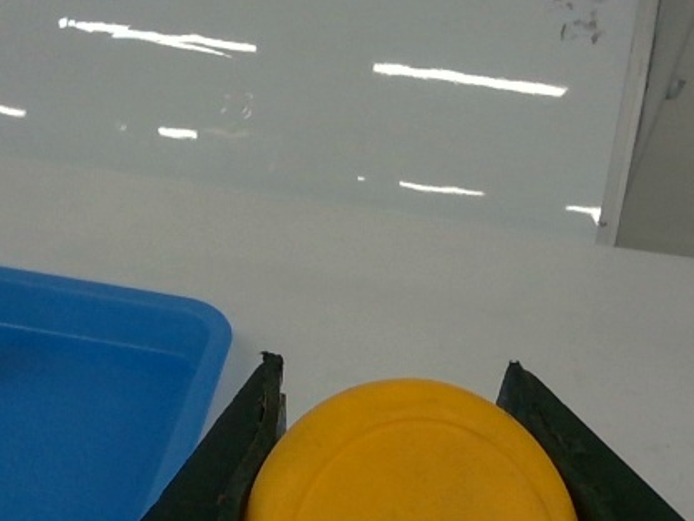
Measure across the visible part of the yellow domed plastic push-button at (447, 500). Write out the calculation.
Actual span ~ 3.5 cm
Opposite edges: (250, 500), (570, 500)
Span in the image = 570 - 250 = 320 px
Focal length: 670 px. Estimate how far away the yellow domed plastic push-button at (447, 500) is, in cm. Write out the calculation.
Depth = focal length * actual span / span in the image = 670 * 3.5 / 320 = 7.3 cm
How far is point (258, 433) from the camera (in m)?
0.080
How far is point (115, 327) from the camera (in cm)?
42.3
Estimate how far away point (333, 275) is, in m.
0.532
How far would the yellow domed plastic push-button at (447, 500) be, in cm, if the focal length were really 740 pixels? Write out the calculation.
Depth = focal length * actual span / span in the image = 740 * 3.5 / 320 = 8.1 cm
